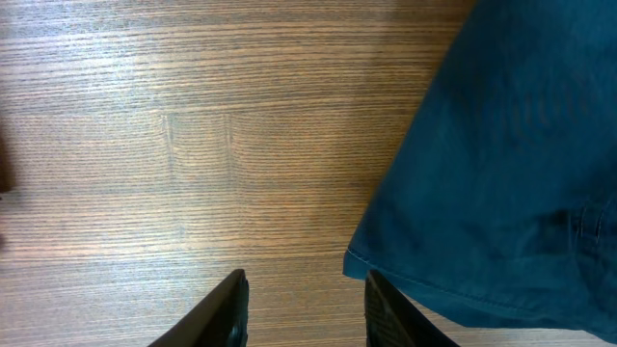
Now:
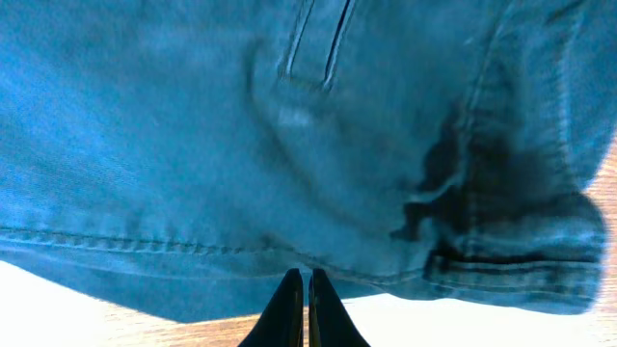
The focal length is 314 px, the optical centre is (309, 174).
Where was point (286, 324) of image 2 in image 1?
on the gripper
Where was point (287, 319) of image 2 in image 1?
on the gripper
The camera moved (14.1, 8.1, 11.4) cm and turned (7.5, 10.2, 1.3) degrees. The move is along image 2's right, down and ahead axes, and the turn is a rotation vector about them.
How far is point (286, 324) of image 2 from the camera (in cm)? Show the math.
Same point in image 1: it moves with the camera, so can't triangulate
Estimated depth ≈ 6.3 cm
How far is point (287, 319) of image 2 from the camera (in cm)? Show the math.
Same point in image 1: it moves with the camera, so can't triangulate
Estimated depth ≈ 6.4 cm
